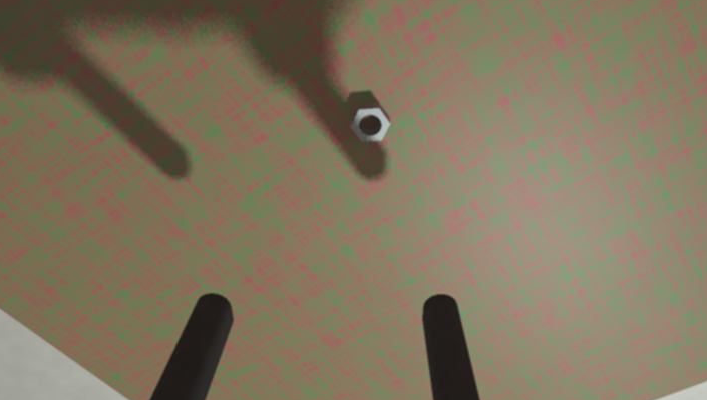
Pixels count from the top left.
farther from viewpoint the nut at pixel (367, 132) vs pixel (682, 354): pixel (682, 354)
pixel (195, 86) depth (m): 0.180
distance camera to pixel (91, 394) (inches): 48.4
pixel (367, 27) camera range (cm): 16.6
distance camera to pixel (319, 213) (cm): 20.7
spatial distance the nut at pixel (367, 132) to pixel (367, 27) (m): 0.038
